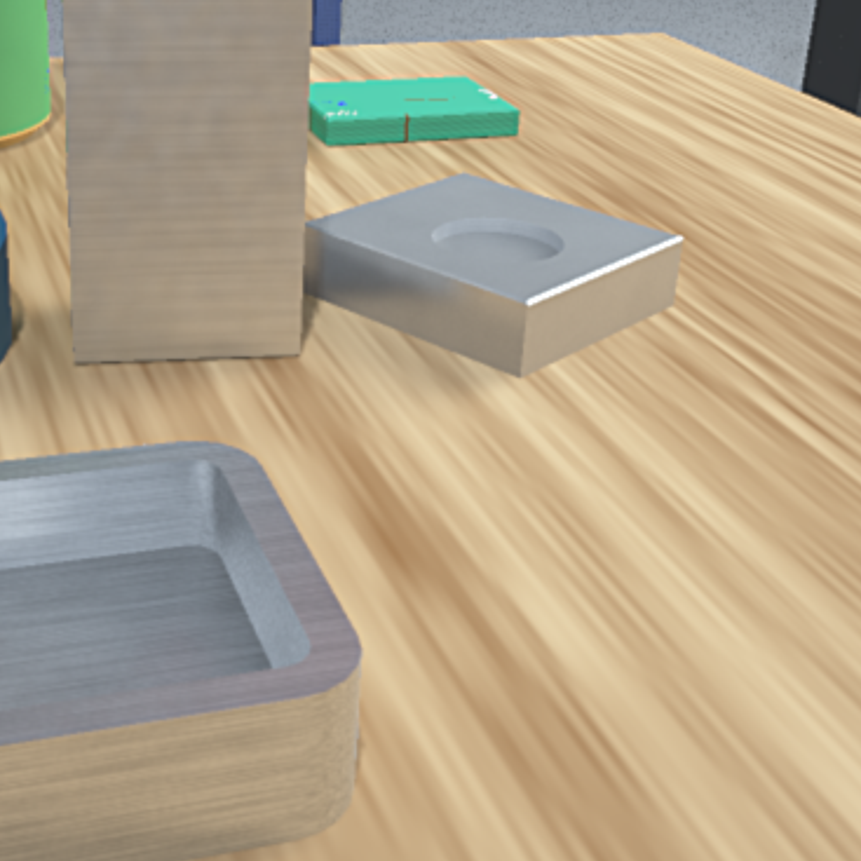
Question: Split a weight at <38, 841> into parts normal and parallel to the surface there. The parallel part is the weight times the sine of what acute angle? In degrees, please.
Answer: about 90 degrees

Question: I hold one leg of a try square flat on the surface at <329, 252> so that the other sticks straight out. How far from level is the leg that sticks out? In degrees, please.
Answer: about 0 degrees

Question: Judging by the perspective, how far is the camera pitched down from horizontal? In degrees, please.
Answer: about 27 degrees

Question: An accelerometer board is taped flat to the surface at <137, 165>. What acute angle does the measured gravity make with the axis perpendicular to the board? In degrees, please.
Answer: about 90 degrees

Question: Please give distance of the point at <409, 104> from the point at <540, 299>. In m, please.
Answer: about 0.179m

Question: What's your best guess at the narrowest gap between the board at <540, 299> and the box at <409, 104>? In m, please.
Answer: about 0.081m

